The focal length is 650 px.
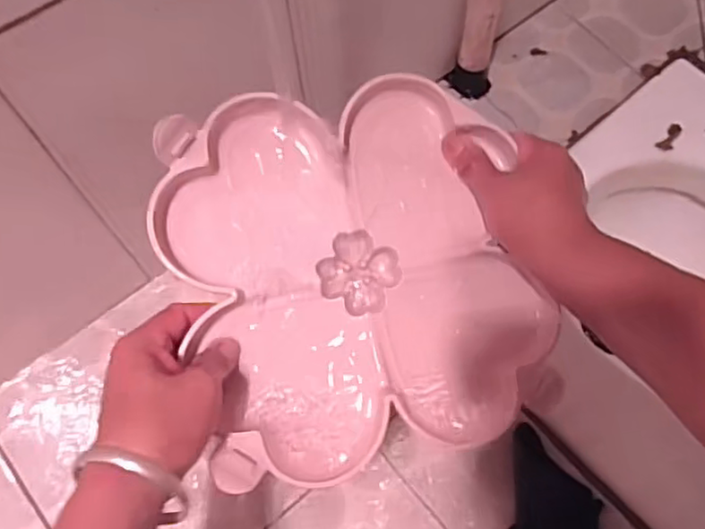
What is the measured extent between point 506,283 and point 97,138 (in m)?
0.299

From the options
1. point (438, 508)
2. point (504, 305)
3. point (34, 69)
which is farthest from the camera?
point (438, 508)

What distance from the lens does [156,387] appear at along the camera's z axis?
33.7cm

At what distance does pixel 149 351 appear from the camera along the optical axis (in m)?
0.366

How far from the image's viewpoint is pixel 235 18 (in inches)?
18.07

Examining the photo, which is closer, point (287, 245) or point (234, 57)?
point (287, 245)

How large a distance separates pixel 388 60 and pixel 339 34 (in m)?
0.083

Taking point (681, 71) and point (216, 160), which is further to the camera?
point (681, 71)

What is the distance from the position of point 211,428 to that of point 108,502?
0.065 meters

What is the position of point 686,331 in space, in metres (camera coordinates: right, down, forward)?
(0.159, 0.032, 0.303)

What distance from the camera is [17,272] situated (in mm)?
515

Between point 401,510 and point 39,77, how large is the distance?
414 mm

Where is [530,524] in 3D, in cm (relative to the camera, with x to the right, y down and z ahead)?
(14.2, 20.7, 51.1)

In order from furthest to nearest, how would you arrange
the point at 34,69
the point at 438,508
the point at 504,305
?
the point at 438,508 > the point at 504,305 > the point at 34,69

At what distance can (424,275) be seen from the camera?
44.7 cm

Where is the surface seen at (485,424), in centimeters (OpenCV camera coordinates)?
(8.8, 10.5, 42.4)

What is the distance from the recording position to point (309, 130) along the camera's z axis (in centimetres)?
43.3

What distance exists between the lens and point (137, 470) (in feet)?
1.059

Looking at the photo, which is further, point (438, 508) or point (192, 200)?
point (438, 508)

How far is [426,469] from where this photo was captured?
55.1cm

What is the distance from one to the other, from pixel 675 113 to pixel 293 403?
52.3cm

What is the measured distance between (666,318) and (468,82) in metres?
0.450

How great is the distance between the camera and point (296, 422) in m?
0.418
